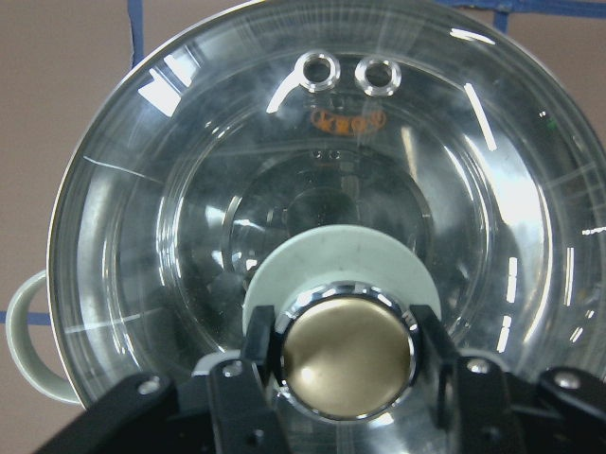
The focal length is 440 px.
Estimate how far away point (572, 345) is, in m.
0.182
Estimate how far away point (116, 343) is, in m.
0.187
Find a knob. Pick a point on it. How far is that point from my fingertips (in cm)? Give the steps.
Where the fingertips would meet: pixel (342, 332), depth ≈ 15.9 cm
Knob: pixel (349, 356), depth ≈ 12.6 cm
Forward = object depth - fingertip depth = 12.6 - 15.9 = -3.3 cm
Right of the fingertips ≈ 0.0 cm
Down from the fingertips ≈ -0.2 cm
Distance = √(forward² + right² + down²) = √((-3.3)² + 0.0² + (-0.2)²) = 3.3 cm
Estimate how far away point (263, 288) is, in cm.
14.5
